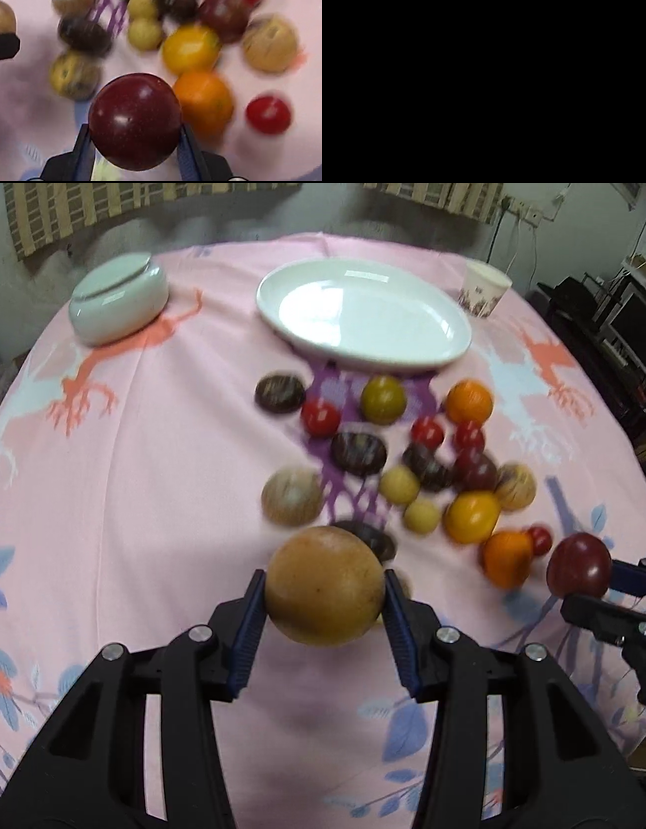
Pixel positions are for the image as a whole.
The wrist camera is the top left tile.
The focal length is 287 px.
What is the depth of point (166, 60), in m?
0.199
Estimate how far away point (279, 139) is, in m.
0.173
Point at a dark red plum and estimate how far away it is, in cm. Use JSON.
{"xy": [136, 122], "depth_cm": 10.5}
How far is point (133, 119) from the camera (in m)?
0.105
